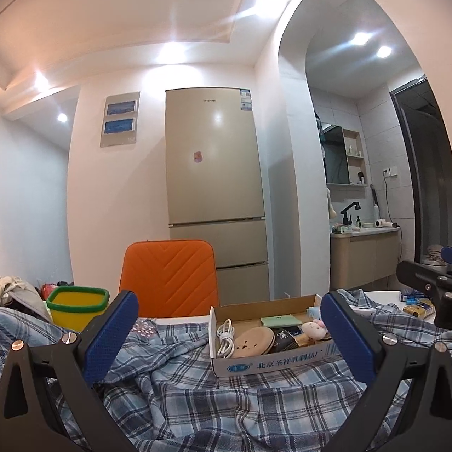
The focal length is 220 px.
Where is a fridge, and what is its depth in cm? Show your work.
Pixel: (214, 184)
Endpoints: (168, 199), (262, 192)
Size in the image = √((262 − 168)² + (199 − 192)²) = 94 px
Actual size ≈ 50.9 cm
Depth = focal length × actual size ÷ size in the image = 220 × 50.9 ÷ 94 = 119.1 cm
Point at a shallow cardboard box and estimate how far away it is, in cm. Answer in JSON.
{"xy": [245, 316], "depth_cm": 44.6}
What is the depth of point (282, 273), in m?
1.586
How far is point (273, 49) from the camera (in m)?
1.245
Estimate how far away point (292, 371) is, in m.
0.265
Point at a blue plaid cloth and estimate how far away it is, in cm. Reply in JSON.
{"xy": [161, 391], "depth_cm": 21.4}
